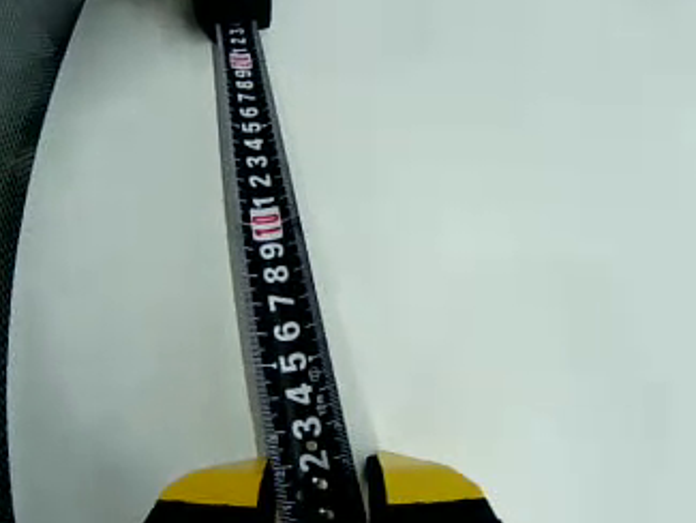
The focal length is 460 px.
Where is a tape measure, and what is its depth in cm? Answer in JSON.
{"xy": [288, 367], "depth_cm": 13.1}
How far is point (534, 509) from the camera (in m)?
0.113
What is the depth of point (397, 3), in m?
0.244
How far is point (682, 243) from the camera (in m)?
0.152
